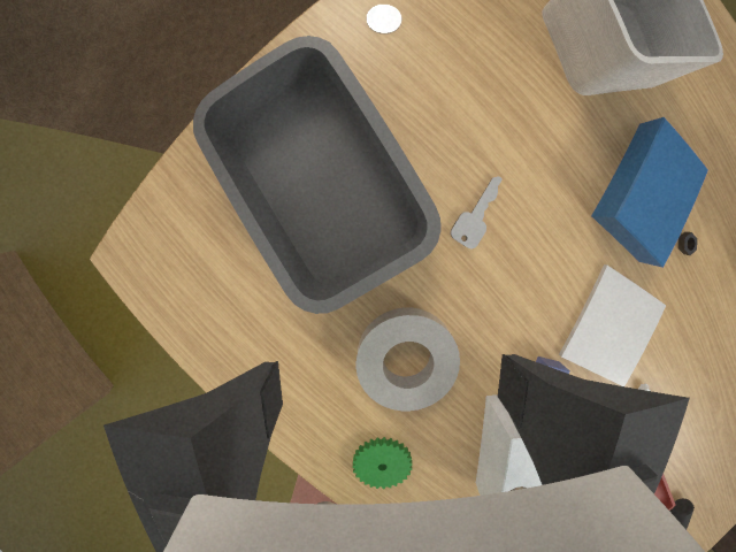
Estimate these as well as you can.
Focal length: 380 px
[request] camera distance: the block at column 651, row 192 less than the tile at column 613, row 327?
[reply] yep
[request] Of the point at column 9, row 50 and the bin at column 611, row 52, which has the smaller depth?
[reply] the bin at column 611, row 52
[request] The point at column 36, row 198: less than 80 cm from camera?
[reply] nope
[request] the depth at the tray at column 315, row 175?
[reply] 22.9 cm
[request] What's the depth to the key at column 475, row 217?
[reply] 23.1 cm
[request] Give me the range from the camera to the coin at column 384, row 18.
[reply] 21.2 cm
